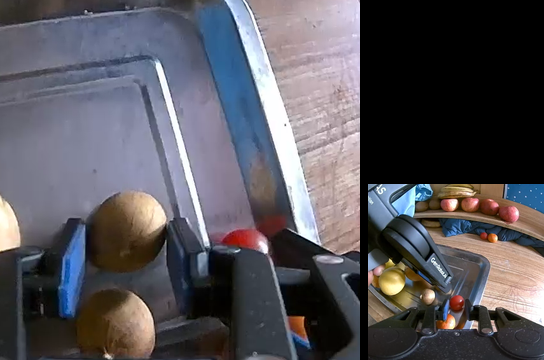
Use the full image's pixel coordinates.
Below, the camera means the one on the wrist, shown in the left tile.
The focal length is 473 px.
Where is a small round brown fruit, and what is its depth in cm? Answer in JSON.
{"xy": [126, 230], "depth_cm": 14.2}
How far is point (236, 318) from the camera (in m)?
0.072
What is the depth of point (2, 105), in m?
0.181
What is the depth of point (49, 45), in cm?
19.2
